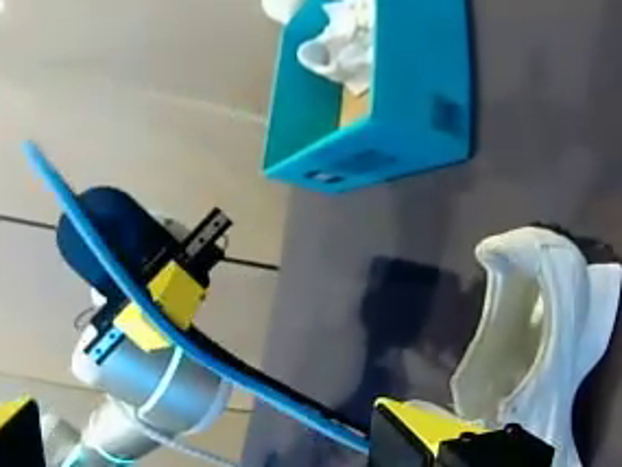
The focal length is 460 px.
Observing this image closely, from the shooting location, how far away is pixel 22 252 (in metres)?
1.48

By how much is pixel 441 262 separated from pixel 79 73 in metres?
1.75

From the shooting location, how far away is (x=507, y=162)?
45.2 centimetres

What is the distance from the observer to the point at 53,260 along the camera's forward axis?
5.039 ft

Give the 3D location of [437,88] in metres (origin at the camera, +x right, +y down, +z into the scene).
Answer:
(0.149, -0.161, 0.492)

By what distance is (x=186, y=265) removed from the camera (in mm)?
289

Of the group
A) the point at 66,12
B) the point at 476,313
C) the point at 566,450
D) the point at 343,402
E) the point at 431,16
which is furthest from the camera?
the point at 66,12

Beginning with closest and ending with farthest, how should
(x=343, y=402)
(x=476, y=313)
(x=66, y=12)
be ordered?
(x=476, y=313) → (x=343, y=402) → (x=66, y=12)

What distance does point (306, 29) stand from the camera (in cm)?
77.9

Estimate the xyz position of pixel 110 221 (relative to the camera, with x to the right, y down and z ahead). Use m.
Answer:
(-0.138, -0.009, 0.297)

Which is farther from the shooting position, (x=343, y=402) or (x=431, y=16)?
(x=343, y=402)

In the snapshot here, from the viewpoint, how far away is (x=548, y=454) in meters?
0.08

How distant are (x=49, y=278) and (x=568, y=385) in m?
1.74

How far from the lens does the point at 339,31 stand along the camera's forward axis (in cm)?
64.3

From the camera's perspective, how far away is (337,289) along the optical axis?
761 millimetres

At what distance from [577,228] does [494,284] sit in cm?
10.6

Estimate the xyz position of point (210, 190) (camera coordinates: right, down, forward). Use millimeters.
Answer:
(-398, -171, 1800)

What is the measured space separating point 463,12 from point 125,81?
1.62 m

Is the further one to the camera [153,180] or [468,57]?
[153,180]

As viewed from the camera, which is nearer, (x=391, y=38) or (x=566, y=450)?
(x=566, y=450)

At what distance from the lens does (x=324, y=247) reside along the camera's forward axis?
2.736 ft

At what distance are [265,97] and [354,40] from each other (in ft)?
4.69

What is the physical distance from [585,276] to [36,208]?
66.92 inches
